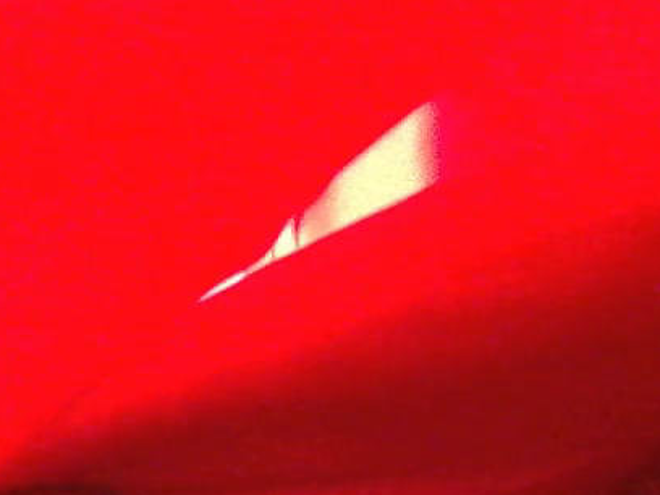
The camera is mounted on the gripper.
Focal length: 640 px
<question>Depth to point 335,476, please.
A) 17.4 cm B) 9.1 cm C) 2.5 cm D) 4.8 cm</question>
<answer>B) 9.1 cm</answer>
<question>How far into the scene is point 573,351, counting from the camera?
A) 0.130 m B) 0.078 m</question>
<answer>B) 0.078 m</answer>
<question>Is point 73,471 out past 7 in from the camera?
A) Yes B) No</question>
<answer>B) No</answer>
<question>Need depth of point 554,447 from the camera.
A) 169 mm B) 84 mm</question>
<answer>B) 84 mm</answer>
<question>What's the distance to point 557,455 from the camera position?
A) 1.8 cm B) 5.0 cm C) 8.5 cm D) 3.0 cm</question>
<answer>C) 8.5 cm</answer>
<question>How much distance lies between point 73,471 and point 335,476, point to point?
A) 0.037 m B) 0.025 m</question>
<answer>A) 0.037 m</answer>
